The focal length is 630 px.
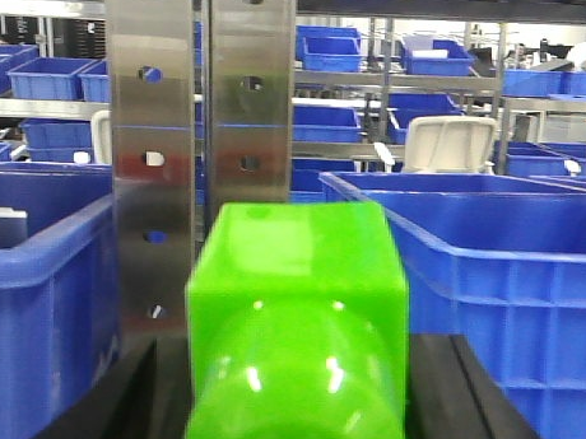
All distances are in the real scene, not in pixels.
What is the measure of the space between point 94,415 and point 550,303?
33.3cm

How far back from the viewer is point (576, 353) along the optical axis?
37.9 centimetres

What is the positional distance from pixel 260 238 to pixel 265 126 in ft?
0.925

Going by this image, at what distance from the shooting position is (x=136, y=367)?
0.098 m

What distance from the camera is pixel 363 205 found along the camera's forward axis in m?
0.118

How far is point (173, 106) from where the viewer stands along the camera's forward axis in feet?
1.131

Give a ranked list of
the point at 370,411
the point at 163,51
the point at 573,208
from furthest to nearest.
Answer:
the point at 573,208 → the point at 163,51 → the point at 370,411

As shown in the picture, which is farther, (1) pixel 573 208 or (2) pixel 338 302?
(1) pixel 573 208

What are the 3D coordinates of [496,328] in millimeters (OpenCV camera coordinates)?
(120, 65, 375)

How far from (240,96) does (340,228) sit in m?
0.270

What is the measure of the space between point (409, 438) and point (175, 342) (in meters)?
0.043

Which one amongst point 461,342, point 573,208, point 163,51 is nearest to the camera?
point 461,342

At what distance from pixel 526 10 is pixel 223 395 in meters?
1.032

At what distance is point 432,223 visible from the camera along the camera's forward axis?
78.2cm

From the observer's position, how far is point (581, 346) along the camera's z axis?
0.377 m

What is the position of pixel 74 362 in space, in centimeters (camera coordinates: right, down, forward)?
(-13.5, 8.8, 39.1)

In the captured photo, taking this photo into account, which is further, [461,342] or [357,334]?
[461,342]

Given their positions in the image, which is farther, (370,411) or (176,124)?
(176,124)

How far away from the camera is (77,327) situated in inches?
15.53

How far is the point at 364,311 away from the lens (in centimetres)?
8.7

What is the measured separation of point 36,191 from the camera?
28.43 inches

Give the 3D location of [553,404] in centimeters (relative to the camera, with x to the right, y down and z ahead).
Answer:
(15.9, 11.3, 39.0)

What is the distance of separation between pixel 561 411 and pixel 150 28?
0.329m
